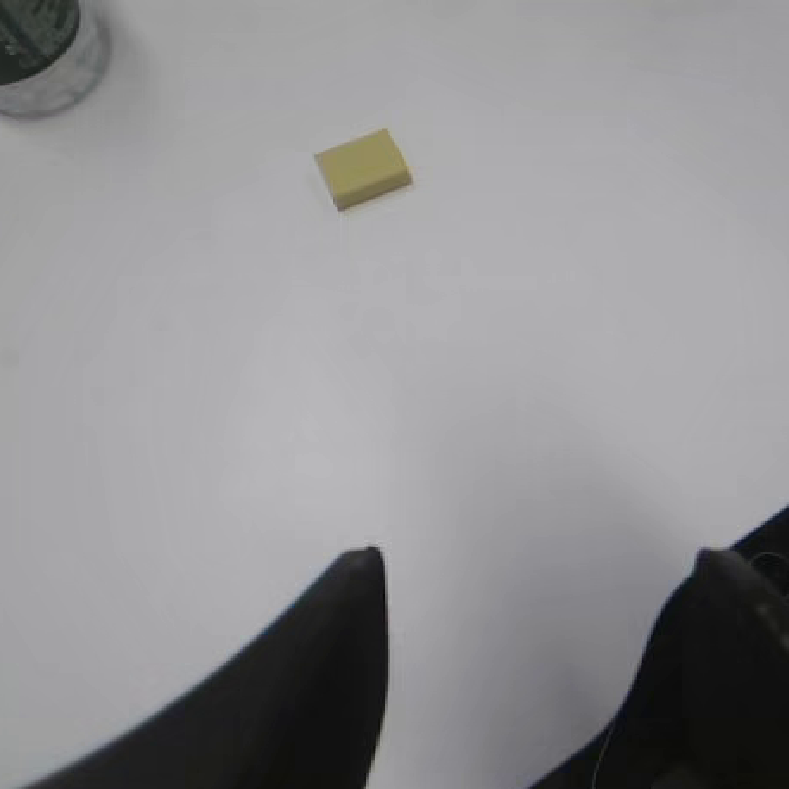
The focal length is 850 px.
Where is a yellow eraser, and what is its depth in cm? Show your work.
Position in the image: (365, 168)
Edge pixels: (327, 183), (401, 154)
Apparent span = sqrt((401 - 327)^2 + (183 - 154)^2) = 79 px
Actual span ≈ 3.1 cm
Distance = focal length * actual span / apparent span = 850 * 3.1 / 79 = 33.4 cm
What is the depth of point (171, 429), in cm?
31.6
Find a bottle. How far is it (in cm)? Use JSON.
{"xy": [35, 52], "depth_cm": 32.2}
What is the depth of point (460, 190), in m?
0.34
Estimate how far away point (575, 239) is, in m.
0.34
